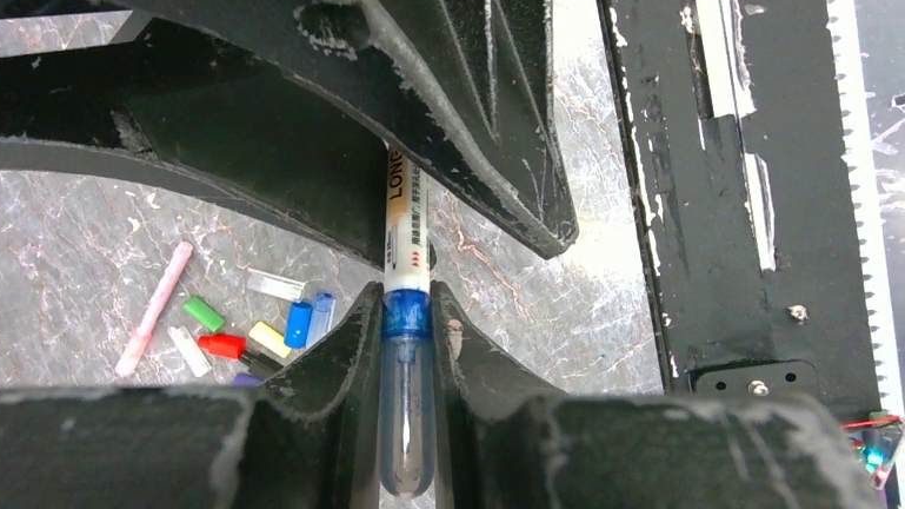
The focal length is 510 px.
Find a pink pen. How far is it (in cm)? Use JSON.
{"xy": [137, 344], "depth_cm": 38.4}
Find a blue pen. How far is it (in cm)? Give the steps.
Location: (407, 332)
Edge pixels: (383, 324), (431, 324)
Span in the image = 431 − 383 = 48 px
Physical span ≈ 1.1 cm
Distance from the camera = focal length × physical span / span in the image = 510 × 1.1 / 48 = 11.7 cm
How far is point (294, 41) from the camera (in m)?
0.064
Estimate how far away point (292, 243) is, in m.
0.361
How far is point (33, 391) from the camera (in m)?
0.036
